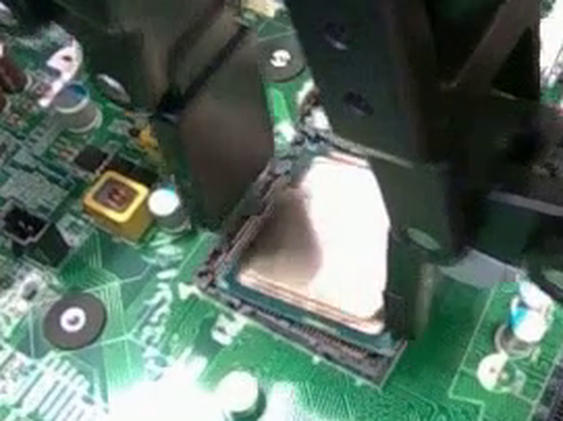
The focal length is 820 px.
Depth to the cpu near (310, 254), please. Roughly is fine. 16 centimeters
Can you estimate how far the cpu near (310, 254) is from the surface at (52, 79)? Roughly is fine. 8 centimeters
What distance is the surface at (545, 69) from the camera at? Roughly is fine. 18 centimeters
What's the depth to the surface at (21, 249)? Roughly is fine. 18 centimeters
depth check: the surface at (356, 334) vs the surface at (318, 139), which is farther the surface at (318, 139)
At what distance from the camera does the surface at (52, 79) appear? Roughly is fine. 20 centimeters
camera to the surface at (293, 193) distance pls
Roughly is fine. 17 centimeters
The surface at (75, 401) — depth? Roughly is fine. 16 centimeters
